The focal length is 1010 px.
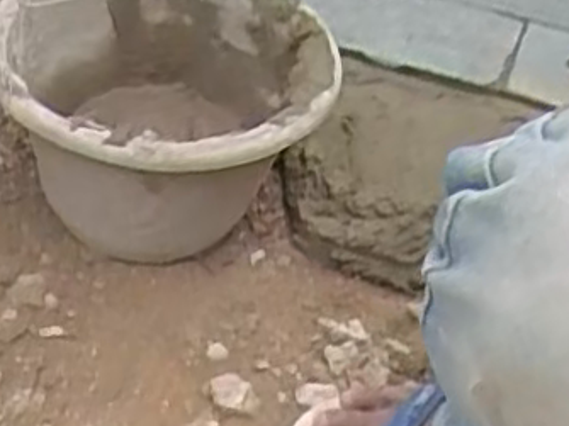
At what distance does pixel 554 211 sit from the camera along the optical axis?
0.318 m

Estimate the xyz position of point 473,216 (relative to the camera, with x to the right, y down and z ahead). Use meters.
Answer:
(0.062, 0.001, 0.344)

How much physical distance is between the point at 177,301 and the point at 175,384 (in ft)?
0.315

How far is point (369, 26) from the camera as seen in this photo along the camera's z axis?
3.544 ft

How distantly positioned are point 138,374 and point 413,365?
20.3cm

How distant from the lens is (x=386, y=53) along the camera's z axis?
1047 mm

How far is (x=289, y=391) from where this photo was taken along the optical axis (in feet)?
2.399

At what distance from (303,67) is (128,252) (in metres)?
0.202

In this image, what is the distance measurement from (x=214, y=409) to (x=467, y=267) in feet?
1.305

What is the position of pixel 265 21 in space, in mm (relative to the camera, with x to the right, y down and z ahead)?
(-16, -162, 863)

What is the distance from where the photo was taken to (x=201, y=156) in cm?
68.9

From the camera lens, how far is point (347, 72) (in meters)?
1.025

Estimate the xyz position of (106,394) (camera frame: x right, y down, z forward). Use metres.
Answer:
(-0.127, 0.130, 0.709)

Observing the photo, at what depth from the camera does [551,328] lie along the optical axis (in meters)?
0.314

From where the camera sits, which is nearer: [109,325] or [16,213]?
[109,325]

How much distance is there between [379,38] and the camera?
1.065 metres

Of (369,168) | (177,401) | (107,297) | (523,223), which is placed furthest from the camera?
(369,168)

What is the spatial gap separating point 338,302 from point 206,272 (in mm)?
110

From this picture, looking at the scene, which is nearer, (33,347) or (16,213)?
(33,347)

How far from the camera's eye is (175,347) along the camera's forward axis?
755mm

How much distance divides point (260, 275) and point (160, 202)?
12.5 centimetres

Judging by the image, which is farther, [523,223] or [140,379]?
[140,379]

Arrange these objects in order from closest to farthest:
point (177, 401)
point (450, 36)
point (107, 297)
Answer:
point (177, 401)
point (107, 297)
point (450, 36)
